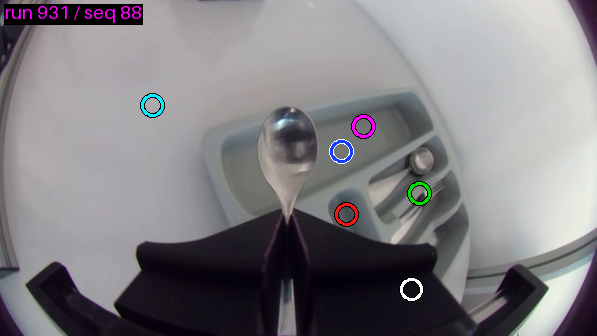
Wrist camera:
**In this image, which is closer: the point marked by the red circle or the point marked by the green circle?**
That's the point marked by the red circle.

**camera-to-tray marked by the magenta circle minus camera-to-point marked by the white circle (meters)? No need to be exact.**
Estimated 0.26 m.

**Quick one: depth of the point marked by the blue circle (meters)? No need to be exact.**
0.26 m from the camera.

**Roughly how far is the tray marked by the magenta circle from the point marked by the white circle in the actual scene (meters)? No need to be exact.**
Around 0.28 m, point to point.

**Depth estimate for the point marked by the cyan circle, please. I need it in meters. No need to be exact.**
Its depth is about 0.18 m.

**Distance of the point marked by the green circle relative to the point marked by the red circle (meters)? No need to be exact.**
Just about 0.15 m.

